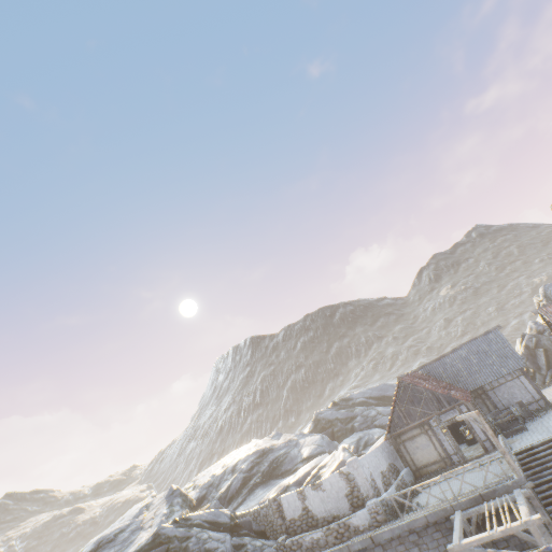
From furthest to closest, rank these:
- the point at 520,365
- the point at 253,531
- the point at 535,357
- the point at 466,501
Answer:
the point at 535,357, the point at 520,365, the point at 253,531, the point at 466,501

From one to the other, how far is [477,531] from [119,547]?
23.4m

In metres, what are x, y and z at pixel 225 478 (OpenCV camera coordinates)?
(-4.80, 18.87, 33.63)

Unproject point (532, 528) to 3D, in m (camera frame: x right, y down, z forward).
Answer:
(9.28, 9.13, 13.41)

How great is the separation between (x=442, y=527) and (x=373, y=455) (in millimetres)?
5547

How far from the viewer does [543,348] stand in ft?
111

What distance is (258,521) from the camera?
24171mm

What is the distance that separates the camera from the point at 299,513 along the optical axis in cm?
2220

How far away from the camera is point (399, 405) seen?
24.7 m

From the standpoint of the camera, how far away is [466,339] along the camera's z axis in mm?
80124

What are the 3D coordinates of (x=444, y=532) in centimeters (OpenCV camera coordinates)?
(808, 1221, 1763)

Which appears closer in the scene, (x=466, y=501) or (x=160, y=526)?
(x=466, y=501)

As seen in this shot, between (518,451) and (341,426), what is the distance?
77.2 ft

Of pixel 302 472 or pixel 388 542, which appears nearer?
pixel 388 542

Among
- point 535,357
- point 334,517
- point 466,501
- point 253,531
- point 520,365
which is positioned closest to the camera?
point 466,501

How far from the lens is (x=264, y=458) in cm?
3509

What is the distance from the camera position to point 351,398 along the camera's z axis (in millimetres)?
45535

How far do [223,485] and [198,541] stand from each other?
1183 cm

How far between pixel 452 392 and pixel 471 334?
66.2 meters

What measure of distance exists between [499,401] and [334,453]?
13.1 meters

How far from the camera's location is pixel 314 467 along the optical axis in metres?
30.0

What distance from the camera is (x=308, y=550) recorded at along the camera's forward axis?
20.7 m
